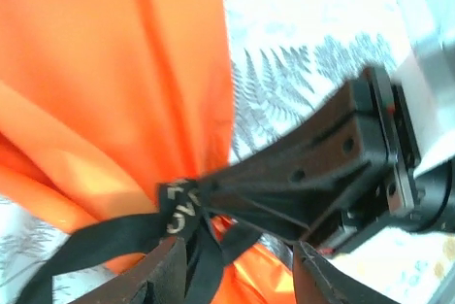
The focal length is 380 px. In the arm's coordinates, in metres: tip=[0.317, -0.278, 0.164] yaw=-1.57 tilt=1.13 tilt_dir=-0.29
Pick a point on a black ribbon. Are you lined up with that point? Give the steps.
Black ribbon: at (183, 217)
Going straight down, the gripper lands at: (131, 256)
Gap right in the image: about 0.004 m
Gap up in the image: about 0.020 m
Image right, in the arm's axes = (cos(yaw), sin(yaw)) = (cos(-1.57), sin(-1.57)) = (0.001, -1.000)
Image up, in the arm's axes = (-sin(yaw), cos(yaw)) = (1.000, 0.001)
Move = gap right * image right + gap up * image up = 0.004 * (0.001, -1.000) + 0.020 * (1.000, 0.001) = (0.020, -0.004) m
New position = tip + move = (0.317, -0.278) + (0.020, -0.004) = (0.337, -0.282) m
Length of the move = sqrt(0.020^2 + (-0.004)^2) = 0.02040 m
Lined up (within 0.02 m)? 0.02040 >= 0.02, so no
